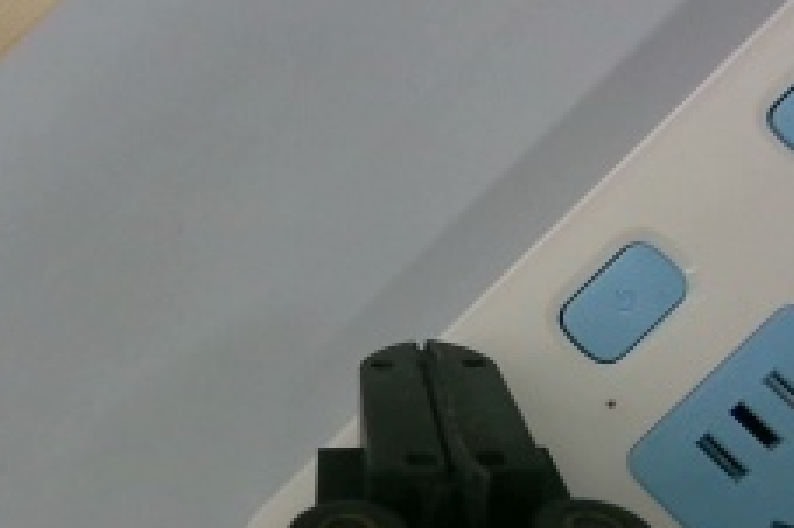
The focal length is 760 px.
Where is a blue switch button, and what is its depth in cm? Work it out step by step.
Location: (624, 298)
Edges: (578, 347), (667, 258)
Span in the image = sqrt((667 - 578)**2 + (347 - 258)**2) = 126 px
Physical span ~ 1.8 cm
Distance = focal length * physical span / span in the image = 760 * 1.8 / 126 = 10.9 cm
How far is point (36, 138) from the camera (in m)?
0.174
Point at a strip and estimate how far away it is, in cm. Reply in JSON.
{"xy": [739, 337], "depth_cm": 10.8}
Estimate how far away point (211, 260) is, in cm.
16.0
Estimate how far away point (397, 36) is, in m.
0.158
